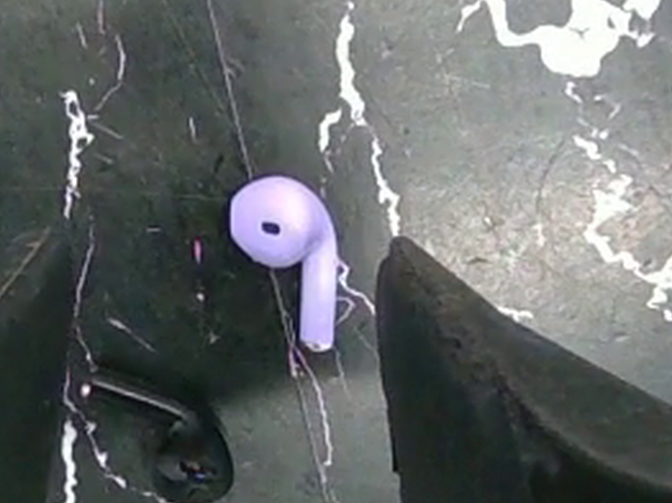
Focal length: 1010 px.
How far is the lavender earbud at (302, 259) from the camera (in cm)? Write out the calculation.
True span ≈ 2.8 cm
Endpoints: (251, 182), (335, 308)
Span in the image = √((335 − 251)² + (308 − 182)²) = 151 px
Distance from the camera = focal length × true span ÷ span in the image = 1010 × 2.8 ÷ 151 = 18.7 cm
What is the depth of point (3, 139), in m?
0.179
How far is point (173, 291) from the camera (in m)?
0.183
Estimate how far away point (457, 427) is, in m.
0.088
